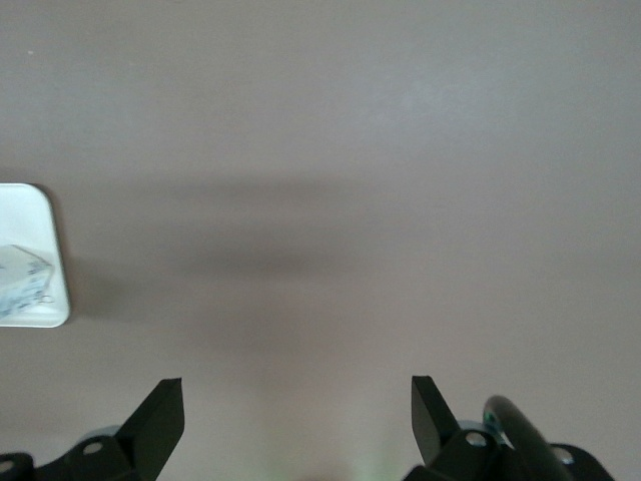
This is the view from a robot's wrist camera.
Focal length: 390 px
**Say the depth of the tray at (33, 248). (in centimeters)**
55.4 cm

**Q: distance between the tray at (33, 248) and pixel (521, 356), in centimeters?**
71.0 cm

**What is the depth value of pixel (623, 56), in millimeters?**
431 mm

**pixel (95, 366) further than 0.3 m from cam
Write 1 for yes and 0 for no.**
1

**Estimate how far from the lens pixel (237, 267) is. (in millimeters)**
540 mm

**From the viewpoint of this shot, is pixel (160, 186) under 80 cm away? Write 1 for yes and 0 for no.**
1

